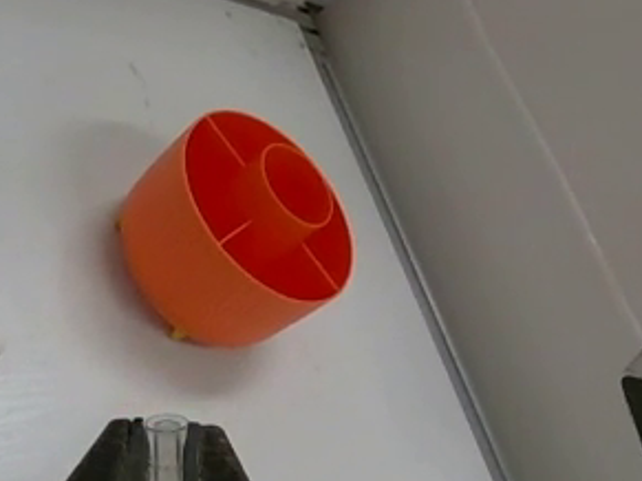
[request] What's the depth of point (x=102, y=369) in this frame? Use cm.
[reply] I'd say 52.8 centimetres.
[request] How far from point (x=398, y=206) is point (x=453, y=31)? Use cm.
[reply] Around 18.1 centimetres.
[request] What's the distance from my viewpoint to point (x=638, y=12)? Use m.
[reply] The depth is 0.803 metres.
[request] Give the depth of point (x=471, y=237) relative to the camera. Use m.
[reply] Looks like 0.894 metres.
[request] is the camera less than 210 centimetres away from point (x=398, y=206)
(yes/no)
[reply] Yes.
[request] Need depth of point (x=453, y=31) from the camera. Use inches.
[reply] Point (x=453, y=31) sits about 36.1 inches away.
